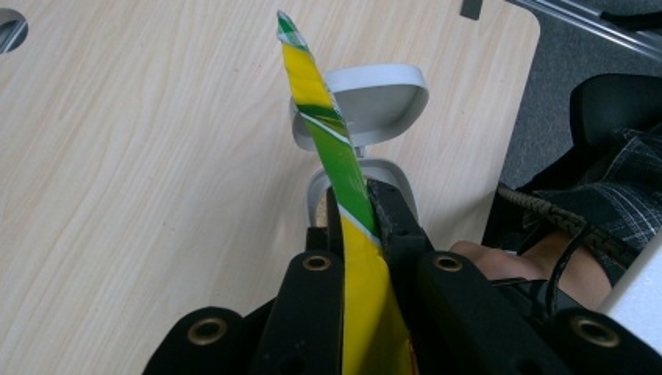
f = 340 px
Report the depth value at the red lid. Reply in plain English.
I can't find the red lid in this picture.
Where in the image do you see an open flip lid, and how far from the camera (in millimeters)?
(375, 97), 176 mm
